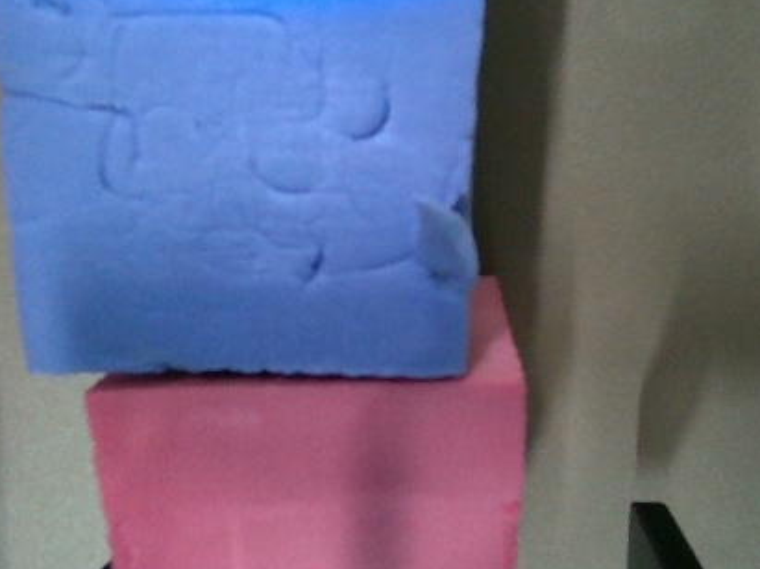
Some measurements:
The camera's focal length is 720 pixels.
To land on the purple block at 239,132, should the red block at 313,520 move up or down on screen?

Up

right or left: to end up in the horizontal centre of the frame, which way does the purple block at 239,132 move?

Right

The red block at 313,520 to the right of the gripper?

No

